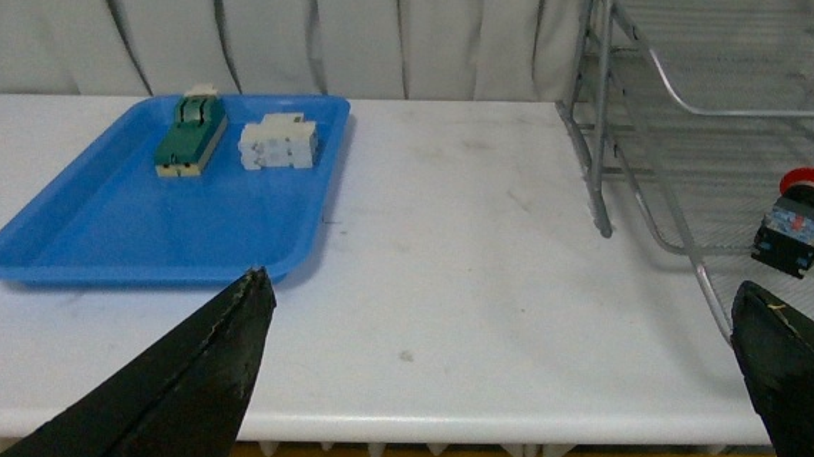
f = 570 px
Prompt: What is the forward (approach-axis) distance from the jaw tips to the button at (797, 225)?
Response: approximately 8.2 in

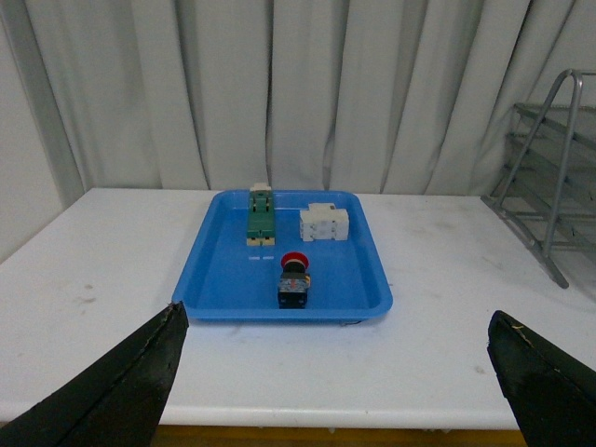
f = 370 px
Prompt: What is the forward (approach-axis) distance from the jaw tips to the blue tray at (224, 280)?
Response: approximately 13.1 in

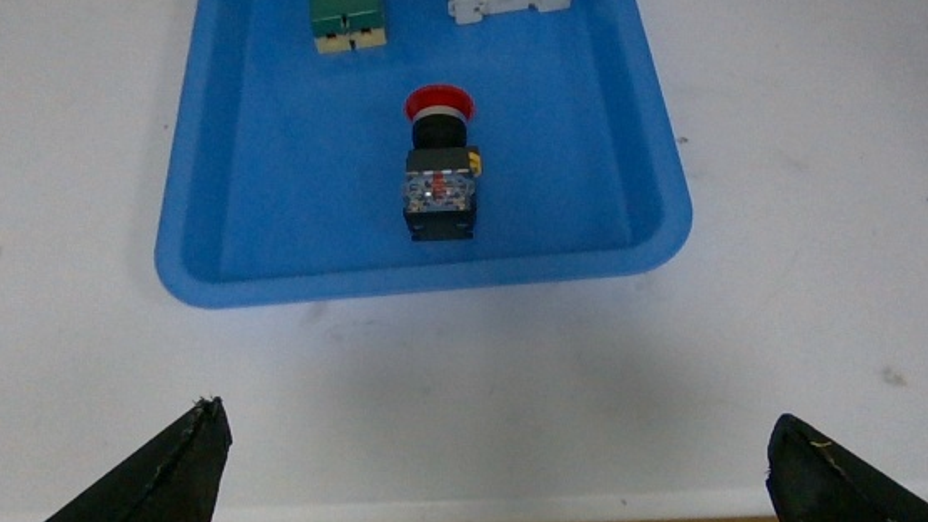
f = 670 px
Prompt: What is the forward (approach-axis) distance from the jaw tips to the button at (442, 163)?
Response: approximately 9.5 in

